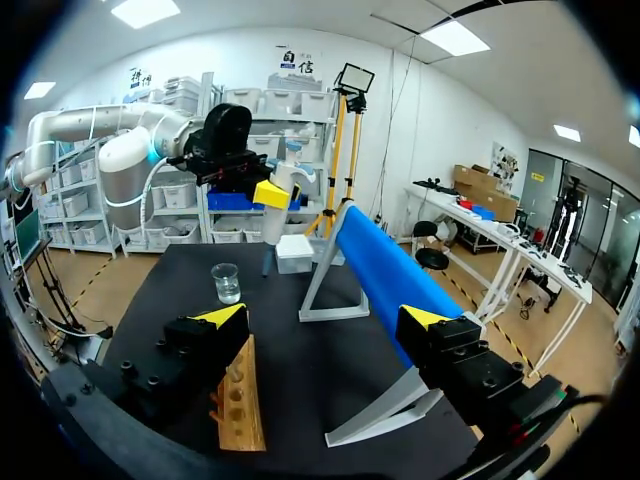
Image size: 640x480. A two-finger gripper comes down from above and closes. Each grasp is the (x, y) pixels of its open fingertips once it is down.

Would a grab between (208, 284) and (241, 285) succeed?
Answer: Yes

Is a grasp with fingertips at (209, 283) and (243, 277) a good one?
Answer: Yes

